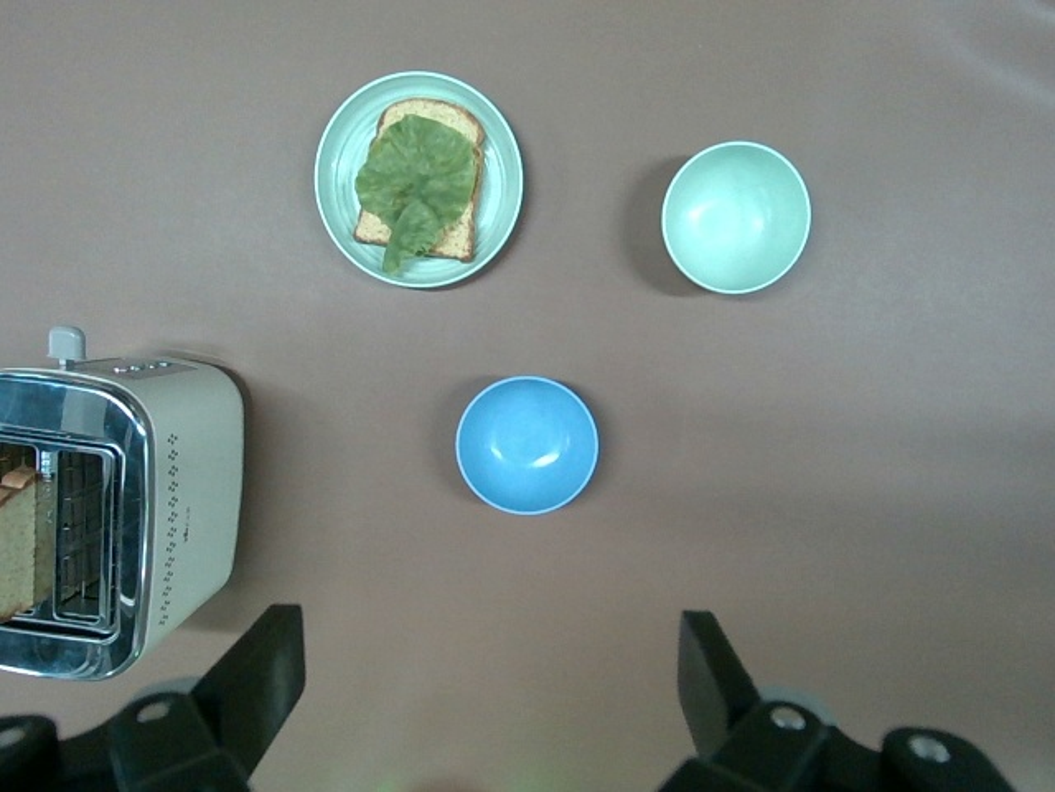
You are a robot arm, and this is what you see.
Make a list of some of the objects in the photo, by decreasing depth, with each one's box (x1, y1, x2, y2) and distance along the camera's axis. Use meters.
blue bowl: [455, 376, 598, 515]; 0.653 m
mint green bowl: [661, 142, 811, 294]; 0.622 m
mint green plate: [315, 71, 524, 289]; 0.617 m
bread slice: [353, 97, 485, 262]; 0.614 m
green lettuce leaf: [354, 116, 476, 274]; 0.600 m
silver toaster: [0, 327, 244, 680]; 0.493 m
bread slice: [0, 467, 54, 622]; 0.492 m

